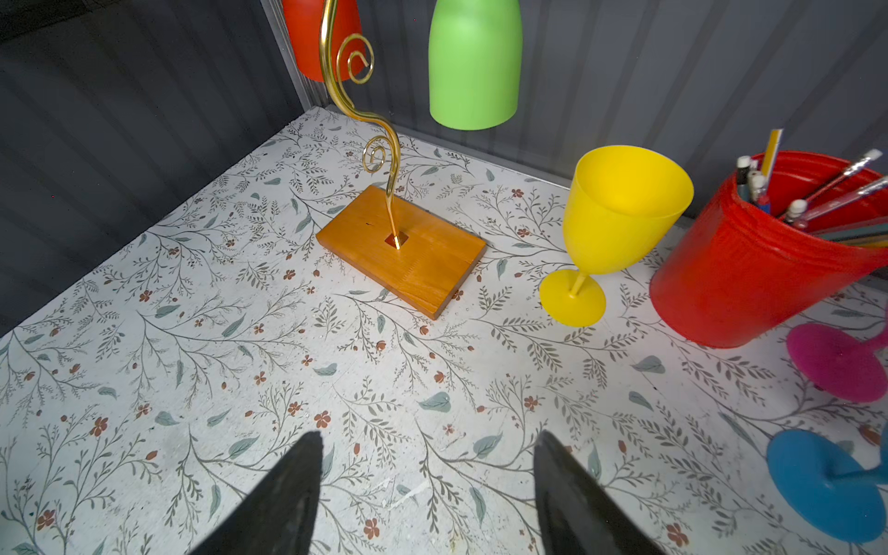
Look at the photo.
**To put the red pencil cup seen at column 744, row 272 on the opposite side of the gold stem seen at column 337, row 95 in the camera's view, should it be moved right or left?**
left

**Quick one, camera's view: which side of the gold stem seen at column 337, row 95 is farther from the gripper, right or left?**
left

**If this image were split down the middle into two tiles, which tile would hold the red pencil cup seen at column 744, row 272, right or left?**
right

